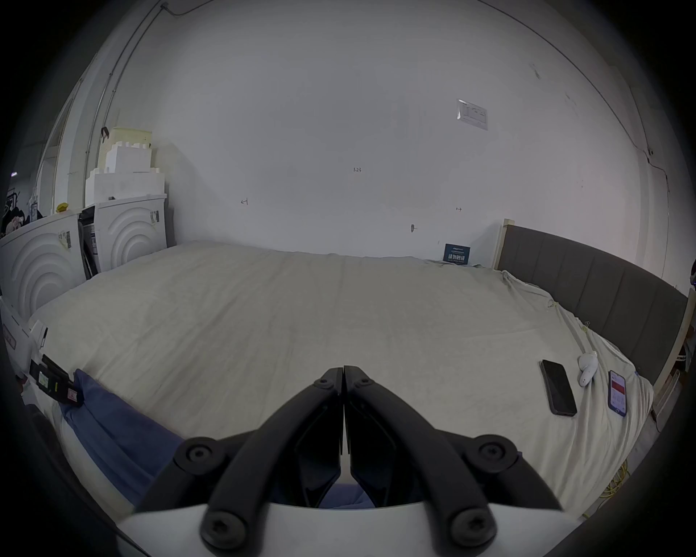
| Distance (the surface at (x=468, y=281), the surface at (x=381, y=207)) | 59.2 centimeters. |
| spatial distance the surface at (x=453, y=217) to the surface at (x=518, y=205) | 54.5 centimeters. |
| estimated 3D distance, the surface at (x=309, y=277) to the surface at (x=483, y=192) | 113.4 centimeters. |
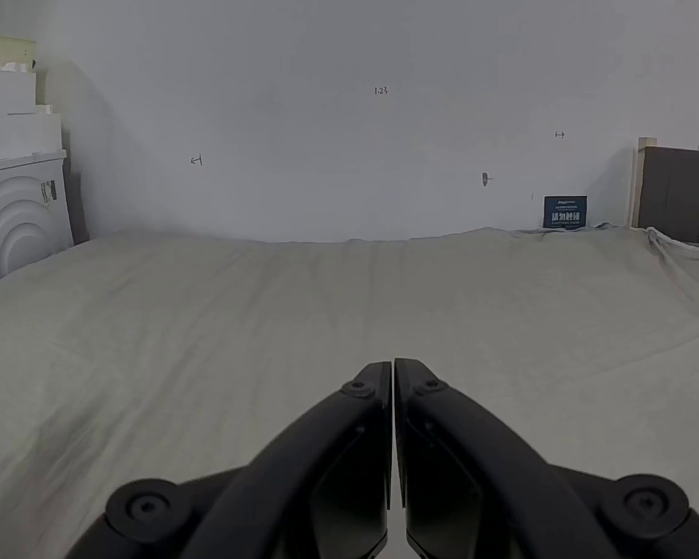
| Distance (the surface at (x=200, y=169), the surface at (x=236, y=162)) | 14.4 centimeters. |
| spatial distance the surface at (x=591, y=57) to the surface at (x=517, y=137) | 42.9 centimeters. |
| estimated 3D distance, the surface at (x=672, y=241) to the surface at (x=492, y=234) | 55.2 centimeters. |
